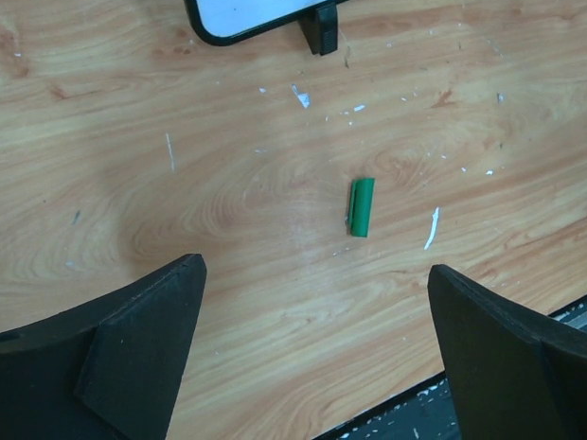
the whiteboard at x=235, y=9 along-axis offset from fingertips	146 mm
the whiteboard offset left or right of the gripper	left by 46 mm
